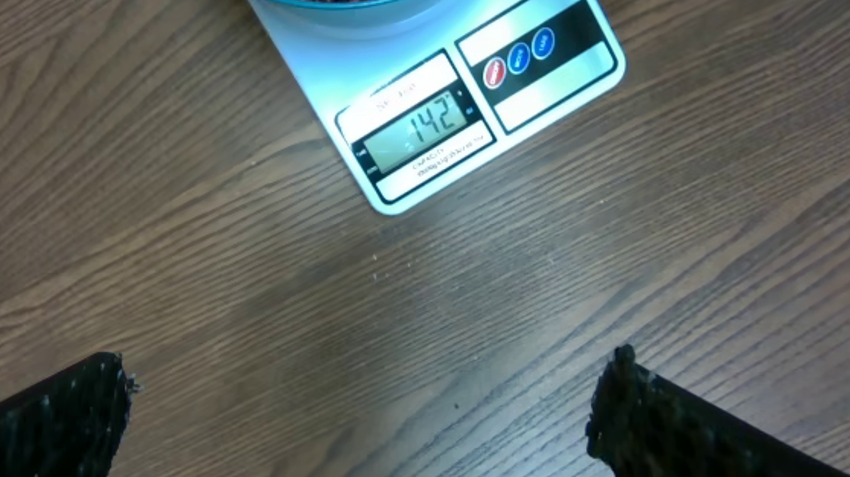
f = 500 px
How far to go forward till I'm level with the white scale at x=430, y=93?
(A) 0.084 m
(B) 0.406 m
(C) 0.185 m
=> (C) 0.185 m
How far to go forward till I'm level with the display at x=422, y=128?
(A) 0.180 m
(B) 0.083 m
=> (A) 0.180 m
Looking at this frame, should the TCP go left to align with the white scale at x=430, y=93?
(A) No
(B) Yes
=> (A) No
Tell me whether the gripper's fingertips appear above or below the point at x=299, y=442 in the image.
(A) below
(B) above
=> (B) above
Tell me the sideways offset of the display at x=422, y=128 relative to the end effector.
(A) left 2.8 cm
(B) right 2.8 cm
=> (B) right 2.8 cm
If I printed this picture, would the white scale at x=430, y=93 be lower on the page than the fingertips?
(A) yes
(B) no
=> (B) no
